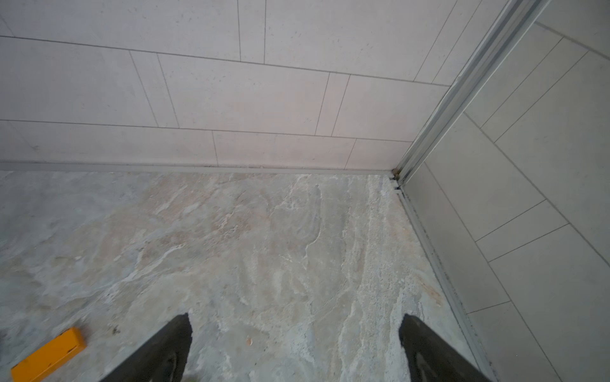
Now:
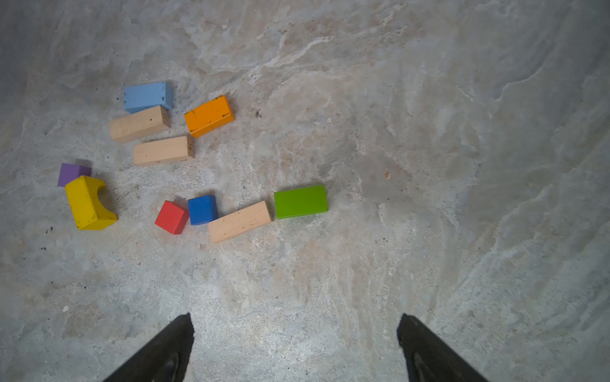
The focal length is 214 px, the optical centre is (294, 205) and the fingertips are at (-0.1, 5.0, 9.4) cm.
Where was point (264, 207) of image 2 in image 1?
out of view
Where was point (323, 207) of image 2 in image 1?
out of view
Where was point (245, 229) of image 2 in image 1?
out of view
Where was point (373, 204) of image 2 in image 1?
[244, 376]
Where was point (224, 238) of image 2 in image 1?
out of view
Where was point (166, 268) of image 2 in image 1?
out of view
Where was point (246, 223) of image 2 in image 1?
out of view
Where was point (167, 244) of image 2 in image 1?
out of view
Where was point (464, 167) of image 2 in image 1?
[302, 310]
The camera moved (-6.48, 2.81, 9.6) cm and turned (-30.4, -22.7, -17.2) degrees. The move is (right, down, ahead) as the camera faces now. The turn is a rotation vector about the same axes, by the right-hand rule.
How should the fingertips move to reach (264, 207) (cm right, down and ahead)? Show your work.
Match in image 1: out of view, so can't triangulate
Depth by eye ≈ 25.3 cm
Right of the camera = (x - centre x) × depth / focal length = (264 - 294) × 25.3 / 214 = -3.5 cm
Down from the camera = (y - centre y) × depth / focal length = (207 - 205) × 25.3 / 214 = 0.2 cm
From the fingertips = (right, down, depth) - fingertips = (-3.5, 0.2, 25.3) - (-0.1, 5.0, 9.4) = (-3.4, -4.8, 15.9) cm
Is that point where the fingertips would close? no
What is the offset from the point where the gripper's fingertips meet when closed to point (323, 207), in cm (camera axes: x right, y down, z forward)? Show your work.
Match in image 1: out of view, so can't triangulate
Depth by eye ≈ 24.4 cm
Right of the camera = (x - centre x) × depth / focal length = (323 - 294) × 24.4 / 214 = 3.3 cm
Down from the camera = (y - centre y) × depth / focal length = (207 - 205) × 24.4 / 214 = 0.2 cm
From the fingertips = (right, down, depth) - fingertips = (3.3, 0.2, 24.4) - (-0.1, 5.0, 9.4) = (3.4, -4.8, 15.0) cm
Is that point where the fingertips would close? no
